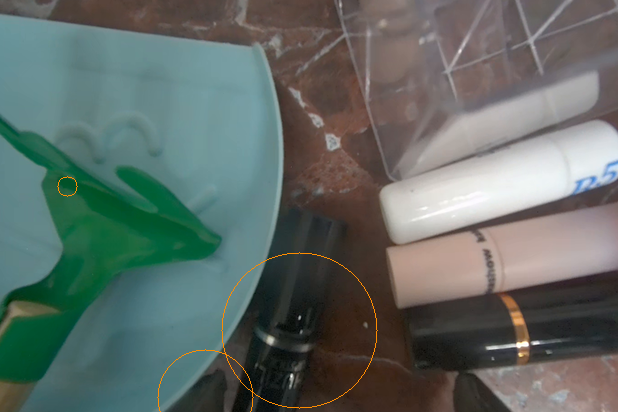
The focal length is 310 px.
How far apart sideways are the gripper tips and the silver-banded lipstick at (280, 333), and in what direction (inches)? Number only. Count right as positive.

-0.7

